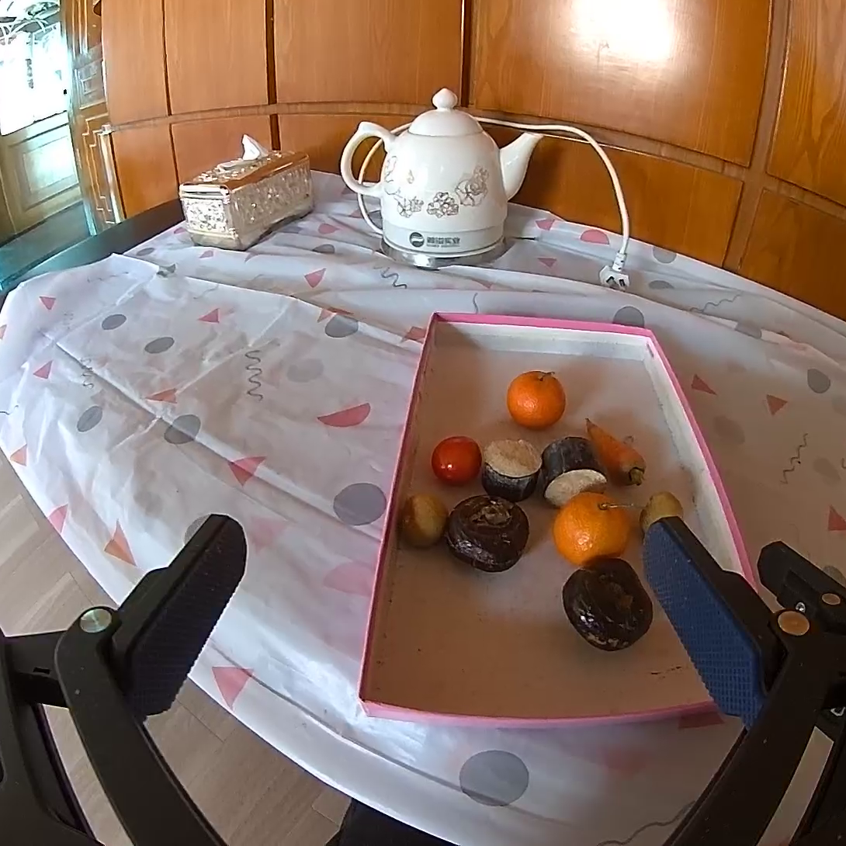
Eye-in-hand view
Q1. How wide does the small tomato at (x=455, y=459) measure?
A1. 29 millimeters

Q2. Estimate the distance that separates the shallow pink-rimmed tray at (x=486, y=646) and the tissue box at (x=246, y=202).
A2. 581 millimeters

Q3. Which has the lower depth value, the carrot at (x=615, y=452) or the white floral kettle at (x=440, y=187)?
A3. the carrot

